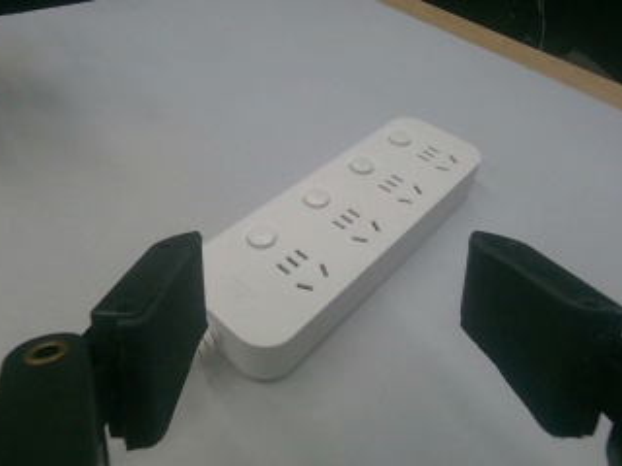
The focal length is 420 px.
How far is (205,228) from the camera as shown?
0.259 meters

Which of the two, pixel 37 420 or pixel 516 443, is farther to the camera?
pixel 516 443

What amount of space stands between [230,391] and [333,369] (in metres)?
0.050

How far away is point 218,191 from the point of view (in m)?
0.281

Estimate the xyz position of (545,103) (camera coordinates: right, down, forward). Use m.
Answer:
(0.209, -0.116, 0.387)

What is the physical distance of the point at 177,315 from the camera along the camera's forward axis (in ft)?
0.261

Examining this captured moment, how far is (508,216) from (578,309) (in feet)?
0.763

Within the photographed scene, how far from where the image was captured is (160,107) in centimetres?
34.4

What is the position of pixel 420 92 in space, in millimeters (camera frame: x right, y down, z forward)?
(99, -128, 388)

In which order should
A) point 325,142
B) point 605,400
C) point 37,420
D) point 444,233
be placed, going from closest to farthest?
point 37,420, point 605,400, point 444,233, point 325,142

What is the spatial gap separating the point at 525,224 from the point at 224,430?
8.79 inches

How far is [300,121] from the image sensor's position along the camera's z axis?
34.4 centimetres

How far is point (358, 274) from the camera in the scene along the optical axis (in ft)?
0.661

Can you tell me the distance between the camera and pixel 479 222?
280 millimetres

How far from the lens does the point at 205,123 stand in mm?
332

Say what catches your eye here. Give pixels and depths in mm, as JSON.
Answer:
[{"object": "long white plastic power strip", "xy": [345, 237], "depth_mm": 216}]

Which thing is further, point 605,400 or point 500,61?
point 500,61

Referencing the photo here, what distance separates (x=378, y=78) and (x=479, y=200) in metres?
0.171
